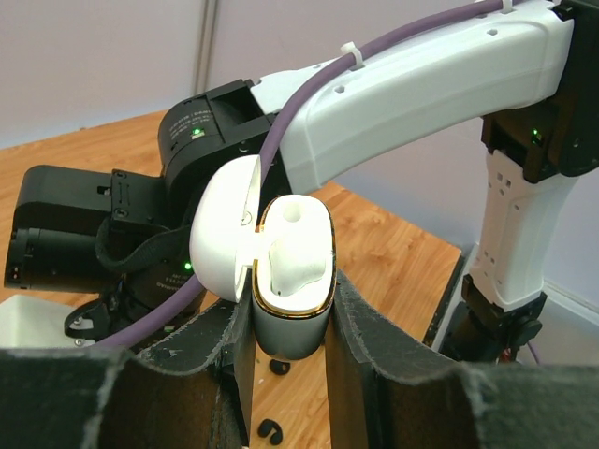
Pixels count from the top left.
camera to the spot at column 350, row 125 distance pls
In millimetres, please. Return JSON.

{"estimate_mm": 221}

Tell me the distance from the camera to the spot at column 380, row 344. In millimetres, please. Return JSON.

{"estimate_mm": 80}

Could you estimate how far the charging case at column 295, row 329 is from the camera, in millimetres? Return JSON.

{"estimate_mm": 91}

Where along the depth axis is the spot at column 321, row 54, counting from the camera, in millimetres? Return JSON.

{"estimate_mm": 813}

